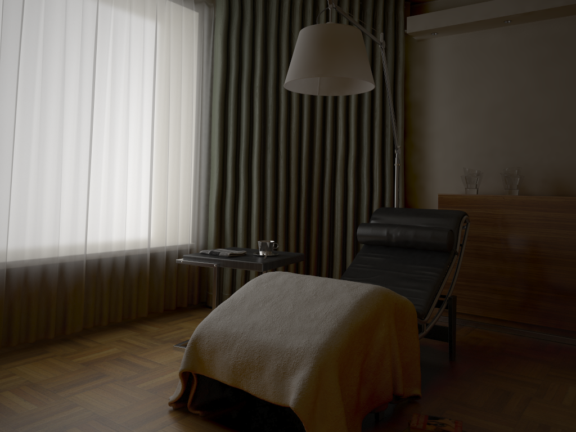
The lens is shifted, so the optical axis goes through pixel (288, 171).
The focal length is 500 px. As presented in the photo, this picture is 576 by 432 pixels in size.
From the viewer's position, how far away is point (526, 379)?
2421 millimetres

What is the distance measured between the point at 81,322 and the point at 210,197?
125 centimetres

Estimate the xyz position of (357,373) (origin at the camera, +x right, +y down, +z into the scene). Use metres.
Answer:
(0.25, 0.73, 1.79)

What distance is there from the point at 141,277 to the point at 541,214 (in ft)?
8.54

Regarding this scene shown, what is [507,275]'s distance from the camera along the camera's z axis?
10.6 ft

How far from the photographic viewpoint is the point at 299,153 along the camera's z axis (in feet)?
12.8

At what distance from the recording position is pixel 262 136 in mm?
3826

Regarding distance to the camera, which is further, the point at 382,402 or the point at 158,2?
the point at 158,2

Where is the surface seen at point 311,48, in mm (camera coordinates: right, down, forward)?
(111, -570, 2309)

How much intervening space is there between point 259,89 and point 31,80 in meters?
1.59

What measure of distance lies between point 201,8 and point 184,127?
93 cm

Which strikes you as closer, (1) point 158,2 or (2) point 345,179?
(1) point 158,2

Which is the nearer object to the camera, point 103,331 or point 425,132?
point 103,331

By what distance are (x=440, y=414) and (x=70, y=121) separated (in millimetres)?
2444

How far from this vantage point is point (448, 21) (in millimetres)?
3760

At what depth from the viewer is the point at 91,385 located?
223 centimetres

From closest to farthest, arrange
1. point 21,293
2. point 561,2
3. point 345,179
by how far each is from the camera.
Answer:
point 21,293 < point 561,2 < point 345,179

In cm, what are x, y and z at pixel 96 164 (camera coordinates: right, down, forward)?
(-116, -4, 302)

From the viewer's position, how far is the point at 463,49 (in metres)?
3.91

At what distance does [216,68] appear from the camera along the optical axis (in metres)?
3.75

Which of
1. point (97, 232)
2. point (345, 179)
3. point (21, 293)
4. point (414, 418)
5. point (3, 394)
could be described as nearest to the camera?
point (414, 418)

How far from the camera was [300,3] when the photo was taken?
3837 millimetres

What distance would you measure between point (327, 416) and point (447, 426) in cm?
47
